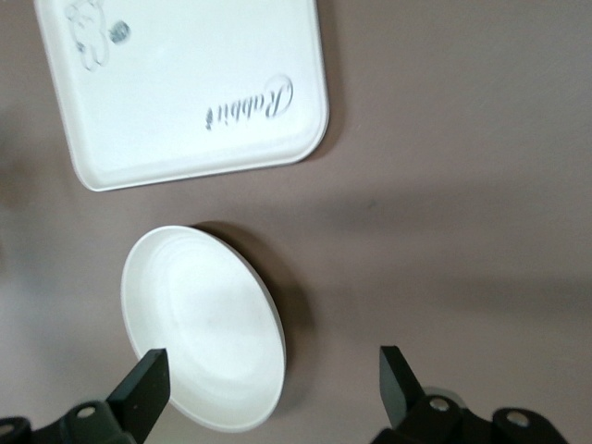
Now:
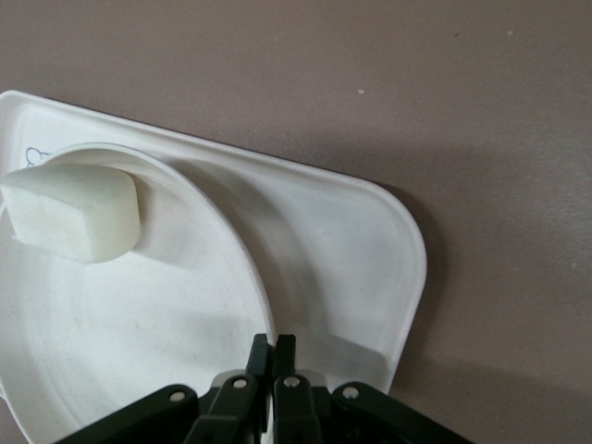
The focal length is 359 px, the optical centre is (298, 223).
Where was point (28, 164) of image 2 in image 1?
[74, 20]
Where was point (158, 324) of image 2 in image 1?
[180, 37]
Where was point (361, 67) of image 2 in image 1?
out of view
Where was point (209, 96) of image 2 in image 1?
out of view
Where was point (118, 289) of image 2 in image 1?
[151, 37]
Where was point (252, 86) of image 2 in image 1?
out of view
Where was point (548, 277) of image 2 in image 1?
out of view
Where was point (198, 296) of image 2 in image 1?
out of view
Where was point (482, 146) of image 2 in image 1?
out of view
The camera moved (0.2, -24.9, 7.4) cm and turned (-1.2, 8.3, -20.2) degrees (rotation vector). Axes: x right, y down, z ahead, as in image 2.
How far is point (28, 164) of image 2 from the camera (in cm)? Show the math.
Same point in image 1: (74, 20)
Lens distortion: small
Corrected for the turn = (74, 20) rotated by (1.2, -8.3, 20.2) degrees = (90, -92)
Disparity in y = -92 - 164 = -256 px
Pixels from centre = -92 - 223 = -315 px
Depth = (focal length * move down - pixels from centre * move ahead) / disparity = (359 * (-24.9) - (-315) * 7.4) / (-256) = (-8939.1 - (-2331)) / (-256) = -6608.1 / (-256) = 25.8 cm
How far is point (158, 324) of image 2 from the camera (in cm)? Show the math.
Same point in image 1: (180, 37)
Lens distortion: small
Corrected for the turn = (180, 37) rotated by (1.2, -8.3, 20.2) degrees = (198, -22)
Disparity in y = -22 - 324 = -346 px
Pixels from centre = -22 - 223 = -245 px
Depth = (focal length * move down - pixels from centre * move ahead) / disparity = (359 * (-24.9) - (-245) * 7.4) / (-346) = (-8939.1 - (-1813)) / (-346) = -7126.1 / (-346) = 20.6 cm
